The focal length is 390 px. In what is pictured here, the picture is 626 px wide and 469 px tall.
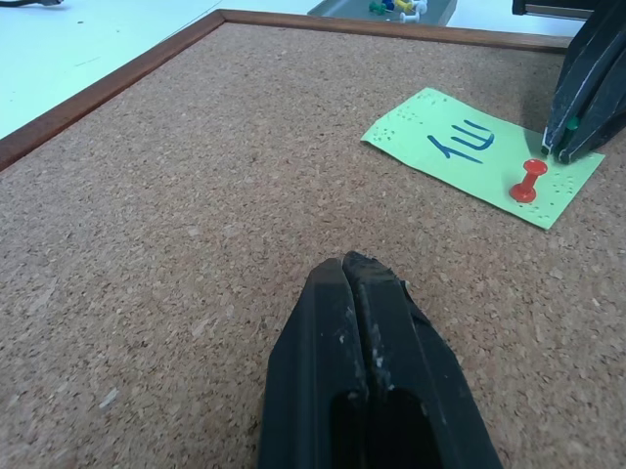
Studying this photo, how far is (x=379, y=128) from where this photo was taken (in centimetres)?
15.7

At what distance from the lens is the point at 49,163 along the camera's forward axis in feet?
0.52

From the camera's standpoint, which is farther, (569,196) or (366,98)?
(366,98)

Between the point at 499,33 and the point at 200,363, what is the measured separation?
0.23m

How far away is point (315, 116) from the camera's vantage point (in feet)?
0.55

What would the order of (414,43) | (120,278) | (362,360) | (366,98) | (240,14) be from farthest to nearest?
(240,14) > (414,43) > (366,98) > (120,278) > (362,360)

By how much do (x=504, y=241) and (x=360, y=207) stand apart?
0.04m

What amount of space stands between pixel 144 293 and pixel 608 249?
135 mm

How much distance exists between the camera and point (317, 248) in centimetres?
11.8

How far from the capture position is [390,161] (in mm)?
144

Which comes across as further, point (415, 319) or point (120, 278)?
point (120, 278)

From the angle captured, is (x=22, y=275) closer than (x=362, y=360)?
No

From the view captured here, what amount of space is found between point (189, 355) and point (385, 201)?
7.7cm

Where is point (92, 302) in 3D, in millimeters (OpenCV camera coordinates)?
(-63, 19, 110)

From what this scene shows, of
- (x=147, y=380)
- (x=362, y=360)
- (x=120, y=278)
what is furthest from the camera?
(x=120, y=278)

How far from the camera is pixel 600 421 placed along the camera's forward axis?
3.17 inches

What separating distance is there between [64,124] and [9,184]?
0.139ft

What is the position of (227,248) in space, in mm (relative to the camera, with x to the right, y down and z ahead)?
(-27, 4, 120)

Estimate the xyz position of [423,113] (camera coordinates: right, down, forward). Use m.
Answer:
(0.046, -0.052, 0.163)

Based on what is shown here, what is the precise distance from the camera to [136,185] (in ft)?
0.47

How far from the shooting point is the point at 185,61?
0.22m

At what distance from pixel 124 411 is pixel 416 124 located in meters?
0.14

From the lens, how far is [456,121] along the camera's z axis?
0.521ft
